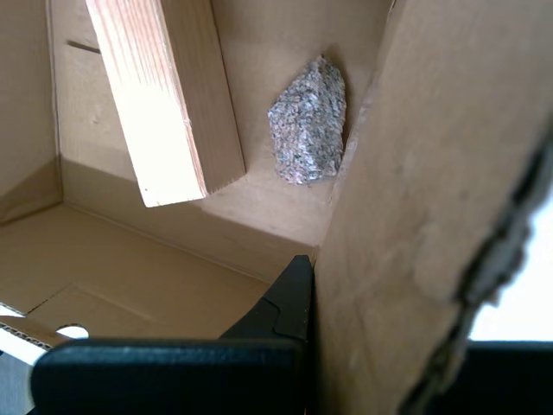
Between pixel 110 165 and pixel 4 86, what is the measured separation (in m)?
0.078

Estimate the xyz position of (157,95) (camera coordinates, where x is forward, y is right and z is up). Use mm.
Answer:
(147, -55, 51)

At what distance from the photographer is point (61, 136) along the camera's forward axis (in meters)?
0.255

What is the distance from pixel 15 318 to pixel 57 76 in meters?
0.169

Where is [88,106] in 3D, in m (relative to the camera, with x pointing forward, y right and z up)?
(0.238, -0.139, 0.075)

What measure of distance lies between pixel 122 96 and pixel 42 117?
13.7cm

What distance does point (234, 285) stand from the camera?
9.25 inches

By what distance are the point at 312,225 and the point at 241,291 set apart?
6.8 cm

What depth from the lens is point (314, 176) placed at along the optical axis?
0.176 metres

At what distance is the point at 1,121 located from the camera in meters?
0.220

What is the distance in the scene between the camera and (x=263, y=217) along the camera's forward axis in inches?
8.87

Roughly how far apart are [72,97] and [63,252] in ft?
0.367

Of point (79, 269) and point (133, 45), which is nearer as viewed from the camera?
point (133, 45)

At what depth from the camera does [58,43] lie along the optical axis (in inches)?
9.00

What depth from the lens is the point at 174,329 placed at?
0.193 metres

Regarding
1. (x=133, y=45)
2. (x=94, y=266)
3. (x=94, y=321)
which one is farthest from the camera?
(x=94, y=266)

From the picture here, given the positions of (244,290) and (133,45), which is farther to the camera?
(244,290)

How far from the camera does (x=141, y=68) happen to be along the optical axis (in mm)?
144

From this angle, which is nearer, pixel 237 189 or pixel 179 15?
pixel 179 15

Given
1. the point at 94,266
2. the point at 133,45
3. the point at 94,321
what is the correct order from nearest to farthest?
the point at 133,45 → the point at 94,321 → the point at 94,266

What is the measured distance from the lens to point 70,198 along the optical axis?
0.273 meters

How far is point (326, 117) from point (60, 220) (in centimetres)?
22.3

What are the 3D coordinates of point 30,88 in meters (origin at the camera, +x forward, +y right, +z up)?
(0.228, -0.174, 0.085)
